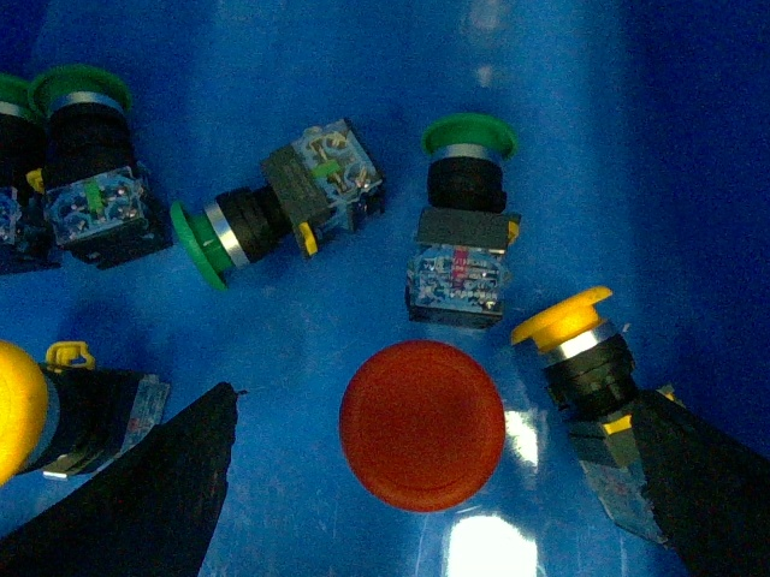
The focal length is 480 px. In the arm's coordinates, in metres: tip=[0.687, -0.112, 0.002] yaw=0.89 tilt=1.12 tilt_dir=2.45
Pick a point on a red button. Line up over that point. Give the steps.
Red button: at (420, 423)
Going straight down, the gripper lands at: (420, 411)
Offset right in the image ≈ 0.000 m
Offset up in the image ≈ -0.002 m
Image right, in the arm's axes = (cos(yaw), sin(yaw)) = (cos(0.89), sin(0.89)) = (0.629, 0.777)
Image up, in the arm's axes = (-sin(yaw), cos(yaw)) = (-0.777, 0.629)
Move = offset right × image right + offset up × image up = 0.000 × (0.629, 0.777) + (-0.002) × (-0.777, 0.629) = (0.002, -0.001) m
New position = tip + move = (0.687, -0.112) + (0.002, -0.001) = (0.689, -0.113) m
Distance to move = √(0.002² + (-0.001)²) = 0.002 m
Lined up already (within 0.02 m)? 0.002 < 0.02, so yes
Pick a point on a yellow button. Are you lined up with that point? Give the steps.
Yellow button: at (564, 323)
Going straight down, the gripper lands at: (420, 411)
Offset right in the image ≈ 0.054 m
Offset up in the image ≈ 0.043 m
Image right, in the arm's axes = (cos(yaw), sin(yaw)) = (cos(0.89), sin(0.89)) = (0.629, 0.777)
Image up, in the arm's axes = (-sin(yaw), cos(yaw)) = (-0.777, 0.629)
Move = offset right × image right + offset up × image up = 0.054 × (0.629, 0.777) + 0.043 × (-0.777, 0.629) = (0.001, 0.069) m
New position = tip + move = (0.687, -0.112) + (0.001, 0.069) = (0.688, -0.043) m
Distance to move = √(0.001² + 0.069²) = 0.069 m
Lined up (within 0.02 m)? 0.069 ≥ 0.02, so no
